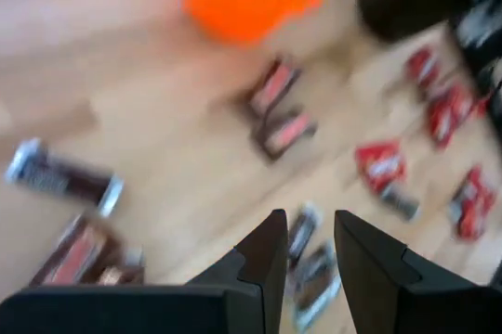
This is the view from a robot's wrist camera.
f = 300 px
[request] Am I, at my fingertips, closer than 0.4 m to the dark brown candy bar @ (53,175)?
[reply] yes
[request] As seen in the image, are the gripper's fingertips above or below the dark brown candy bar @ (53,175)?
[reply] below
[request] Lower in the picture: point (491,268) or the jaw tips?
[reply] point (491,268)
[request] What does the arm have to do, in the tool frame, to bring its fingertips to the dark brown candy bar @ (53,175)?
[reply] 0.194 m left; 0.030 m down; 0.123 m forward
